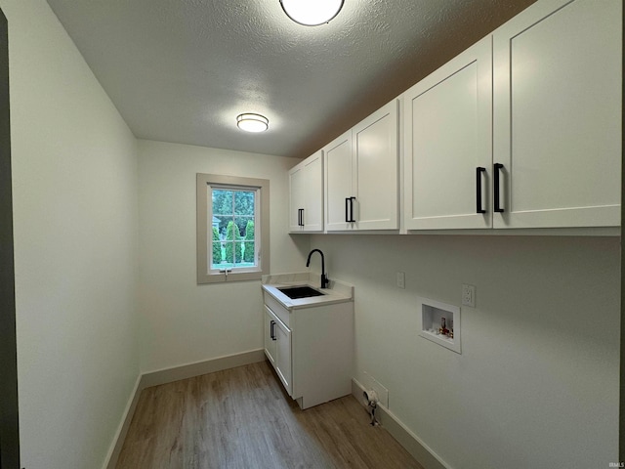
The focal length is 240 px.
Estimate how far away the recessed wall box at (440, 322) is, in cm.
147.9
